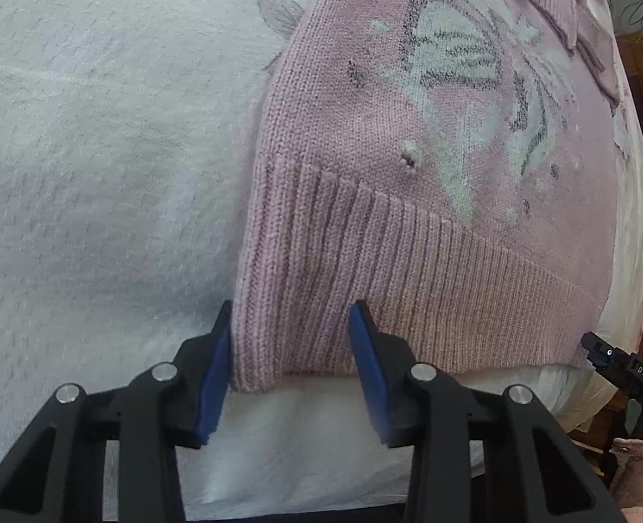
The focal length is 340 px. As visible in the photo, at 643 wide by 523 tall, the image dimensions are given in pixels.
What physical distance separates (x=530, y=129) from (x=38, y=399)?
31.2 centimetres

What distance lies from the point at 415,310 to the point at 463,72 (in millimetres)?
135

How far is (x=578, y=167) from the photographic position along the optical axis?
240 millimetres

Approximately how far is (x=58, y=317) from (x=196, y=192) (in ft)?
0.205

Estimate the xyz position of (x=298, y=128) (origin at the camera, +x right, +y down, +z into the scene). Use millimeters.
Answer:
(-8, -47, 112)

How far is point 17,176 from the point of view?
6.7 centimetres

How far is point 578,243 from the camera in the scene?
249mm

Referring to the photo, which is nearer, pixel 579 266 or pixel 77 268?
pixel 77 268

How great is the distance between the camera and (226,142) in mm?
103

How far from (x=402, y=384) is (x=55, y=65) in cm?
14.1

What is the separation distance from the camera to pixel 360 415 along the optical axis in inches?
5.79

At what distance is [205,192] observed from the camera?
10.1 cm

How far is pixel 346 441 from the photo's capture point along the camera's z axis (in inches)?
5.77

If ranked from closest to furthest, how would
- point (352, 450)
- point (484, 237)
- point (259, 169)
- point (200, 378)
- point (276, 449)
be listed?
point (200, 378)
point (259, 169)
point (276, 449)
point (352, 450)
point (484, 237)

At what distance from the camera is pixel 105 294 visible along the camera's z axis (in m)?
0.088

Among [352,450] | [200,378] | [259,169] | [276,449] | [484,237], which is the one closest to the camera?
[200,378]

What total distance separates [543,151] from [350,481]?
0.851 feet

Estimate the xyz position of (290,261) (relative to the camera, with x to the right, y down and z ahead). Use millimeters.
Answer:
(-10, 0, 109)

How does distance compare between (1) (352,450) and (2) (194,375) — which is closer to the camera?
(2) (194,375)

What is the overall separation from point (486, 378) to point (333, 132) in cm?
18.1

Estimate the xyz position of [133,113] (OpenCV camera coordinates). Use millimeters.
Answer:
(-60, -46, 86)

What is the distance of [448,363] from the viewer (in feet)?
0.541
